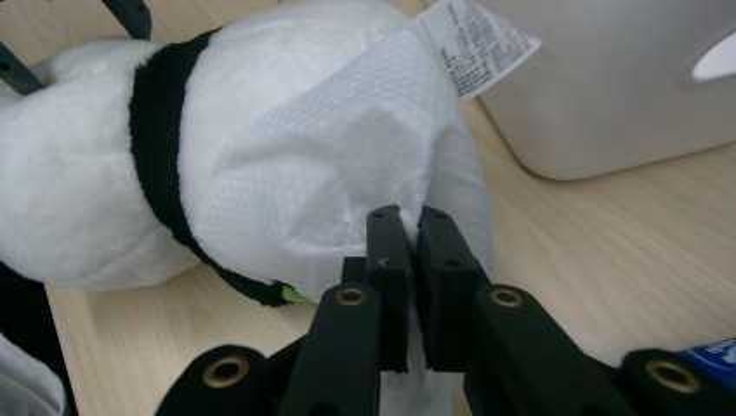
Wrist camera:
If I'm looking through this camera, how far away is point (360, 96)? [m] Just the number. 0.101
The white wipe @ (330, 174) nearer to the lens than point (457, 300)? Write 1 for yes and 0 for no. 0
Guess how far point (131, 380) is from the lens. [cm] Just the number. 19.8
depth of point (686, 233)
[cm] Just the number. 22.4
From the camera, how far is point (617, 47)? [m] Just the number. 0.157
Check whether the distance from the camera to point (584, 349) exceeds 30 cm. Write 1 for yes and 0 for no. 0
